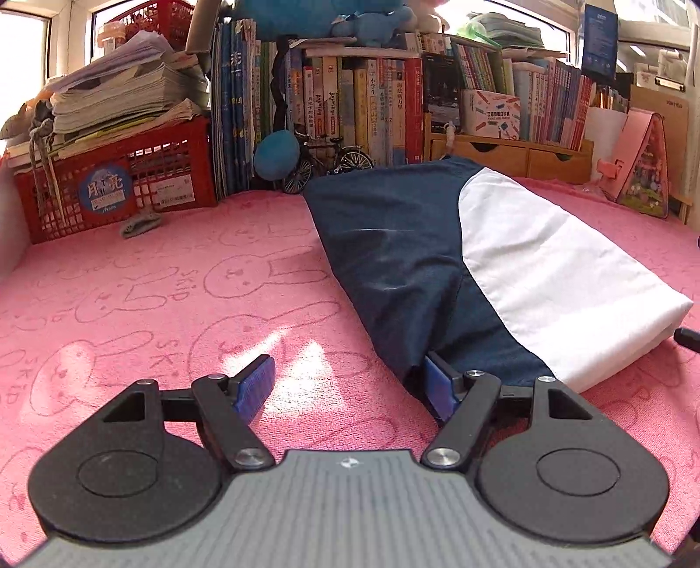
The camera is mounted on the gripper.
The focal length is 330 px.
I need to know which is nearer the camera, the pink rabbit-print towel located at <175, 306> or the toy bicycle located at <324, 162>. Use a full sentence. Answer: Comparing the pink rabbit-print towel located at <175, 306> and the toy bicycle located at <324, 162>, the smaller distance from the camera belongs to the pink rabbit-print towel.
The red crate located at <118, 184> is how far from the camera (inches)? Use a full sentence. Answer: The photo places the red crate located at <118, 184> at a depth of 15.4 inches.
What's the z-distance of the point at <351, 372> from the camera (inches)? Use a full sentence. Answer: The point at <351, 372> is at a depth of 6.7 inches.
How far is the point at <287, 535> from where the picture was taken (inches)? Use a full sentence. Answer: The range from the camera to the point at <287, 535> is 1.6 inches.
